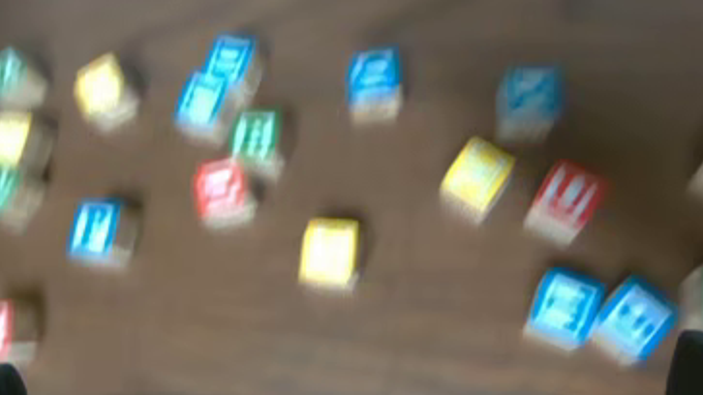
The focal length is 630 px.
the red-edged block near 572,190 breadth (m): 0.03
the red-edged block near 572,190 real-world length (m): 0.05
